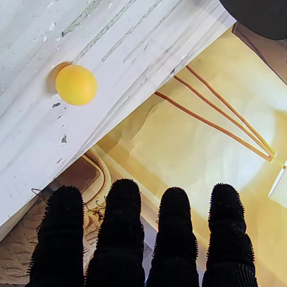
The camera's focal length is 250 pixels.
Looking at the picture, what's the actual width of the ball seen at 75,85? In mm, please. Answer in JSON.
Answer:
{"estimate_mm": 40}
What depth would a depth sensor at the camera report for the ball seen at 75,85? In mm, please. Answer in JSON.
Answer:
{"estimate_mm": 245}
